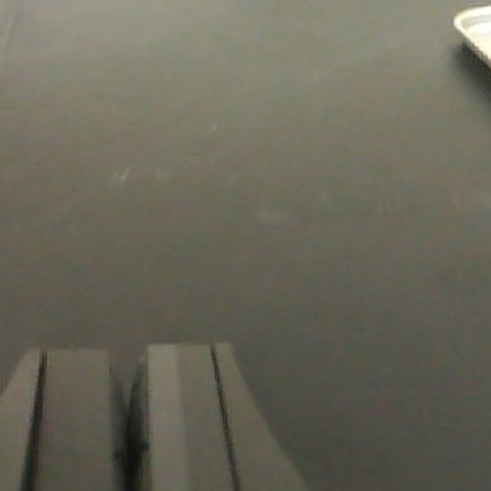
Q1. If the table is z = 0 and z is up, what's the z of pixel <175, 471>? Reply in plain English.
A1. It's 147 millimetres up.

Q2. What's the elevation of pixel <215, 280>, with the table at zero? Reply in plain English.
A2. It's 0 millimetres up.

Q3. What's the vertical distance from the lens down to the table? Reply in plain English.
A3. It's 220 millimetres up.

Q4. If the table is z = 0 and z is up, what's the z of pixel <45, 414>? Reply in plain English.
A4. Its height is 143 millimetres.

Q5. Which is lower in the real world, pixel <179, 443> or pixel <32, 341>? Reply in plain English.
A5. It's pixel <32, 341>.

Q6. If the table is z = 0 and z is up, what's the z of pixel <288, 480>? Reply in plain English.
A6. Its height is 145 millimetres.

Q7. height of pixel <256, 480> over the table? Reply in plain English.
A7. It's 146 millimetres up.

